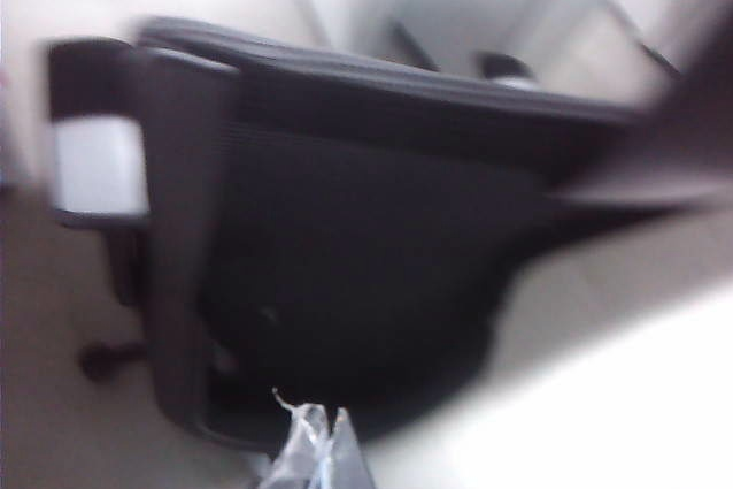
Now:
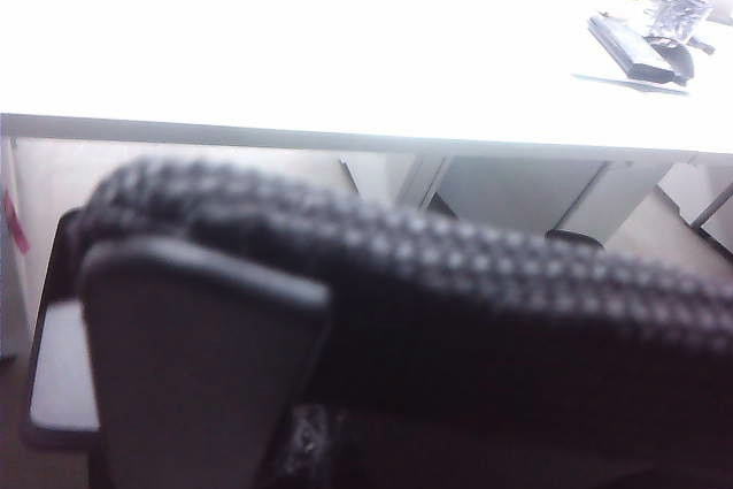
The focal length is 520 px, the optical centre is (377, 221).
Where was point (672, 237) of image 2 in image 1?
[625, 59]
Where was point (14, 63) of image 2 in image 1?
out of view
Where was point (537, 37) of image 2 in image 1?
out of view
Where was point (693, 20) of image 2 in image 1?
out of view
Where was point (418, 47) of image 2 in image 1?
out of view
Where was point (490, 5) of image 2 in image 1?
out of view
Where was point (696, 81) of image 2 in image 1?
out of view
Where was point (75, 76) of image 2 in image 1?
out of view
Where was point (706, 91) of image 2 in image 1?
out of view
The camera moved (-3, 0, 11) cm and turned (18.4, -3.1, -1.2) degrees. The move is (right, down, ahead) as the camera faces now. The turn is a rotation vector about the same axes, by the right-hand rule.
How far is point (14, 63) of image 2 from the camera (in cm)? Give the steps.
Same point in image 1: out of view, so can't triangulate
Depth ~ 41.1 cm
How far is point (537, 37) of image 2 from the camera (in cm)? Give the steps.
Same point in image 1: out of view, so can't triangulate
Depth ~ 86.2 cm
